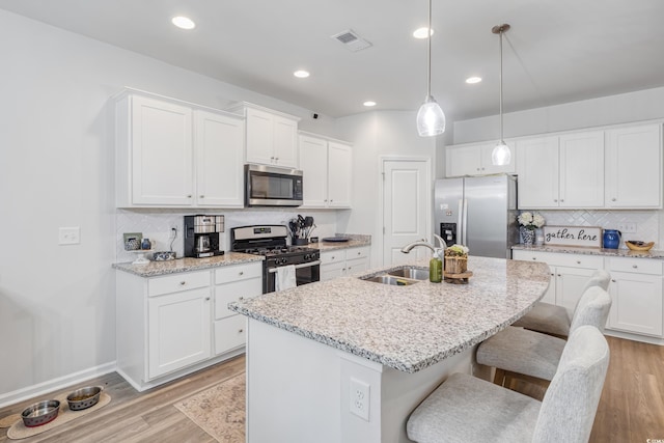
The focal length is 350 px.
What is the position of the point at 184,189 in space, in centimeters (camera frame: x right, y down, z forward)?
(-127, -28, 297)

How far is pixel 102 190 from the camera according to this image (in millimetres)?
2803

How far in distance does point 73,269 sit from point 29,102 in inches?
49.1

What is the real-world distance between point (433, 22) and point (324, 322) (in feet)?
7.45

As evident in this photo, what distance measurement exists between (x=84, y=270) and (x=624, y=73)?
5.17 meters

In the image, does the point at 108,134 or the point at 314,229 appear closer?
the point at 108,134

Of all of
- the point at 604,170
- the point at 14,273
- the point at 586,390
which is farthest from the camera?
the point at 604,170

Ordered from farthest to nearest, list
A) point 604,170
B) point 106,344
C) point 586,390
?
point 604,170
point 106,344
point 586,390

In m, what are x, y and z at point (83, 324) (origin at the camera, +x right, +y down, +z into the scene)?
(-1.95, 0.81, 2.72)

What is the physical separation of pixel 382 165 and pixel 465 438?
3.85 m

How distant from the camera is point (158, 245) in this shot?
10.2 ft

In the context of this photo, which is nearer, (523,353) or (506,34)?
(523,353)

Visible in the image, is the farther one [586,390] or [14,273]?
[14,273]

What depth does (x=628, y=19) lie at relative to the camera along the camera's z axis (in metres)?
2.43

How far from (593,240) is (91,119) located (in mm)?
5303

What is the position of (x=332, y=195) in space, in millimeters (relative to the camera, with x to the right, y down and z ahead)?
(7, -347, 4617)

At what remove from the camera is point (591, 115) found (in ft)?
13.6

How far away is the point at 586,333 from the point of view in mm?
1005

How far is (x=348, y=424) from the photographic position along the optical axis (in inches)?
46.9

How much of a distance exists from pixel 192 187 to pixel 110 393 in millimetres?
1687

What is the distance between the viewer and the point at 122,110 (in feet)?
8.97

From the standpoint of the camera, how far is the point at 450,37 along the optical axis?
2689mm

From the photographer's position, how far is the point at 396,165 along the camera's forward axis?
4660 mm
